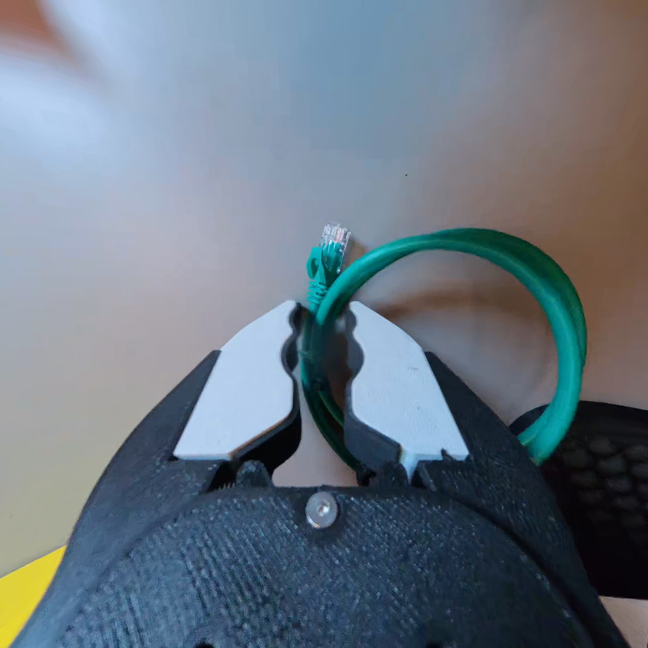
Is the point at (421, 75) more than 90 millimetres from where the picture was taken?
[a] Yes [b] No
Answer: a
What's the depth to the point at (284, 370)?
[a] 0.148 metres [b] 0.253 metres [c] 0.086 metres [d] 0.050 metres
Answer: c
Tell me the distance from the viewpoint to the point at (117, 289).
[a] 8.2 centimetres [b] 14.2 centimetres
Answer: b
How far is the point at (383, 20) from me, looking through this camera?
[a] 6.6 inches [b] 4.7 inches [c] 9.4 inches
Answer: b
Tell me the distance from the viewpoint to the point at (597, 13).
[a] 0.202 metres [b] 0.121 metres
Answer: b
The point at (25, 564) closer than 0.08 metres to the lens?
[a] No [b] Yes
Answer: a
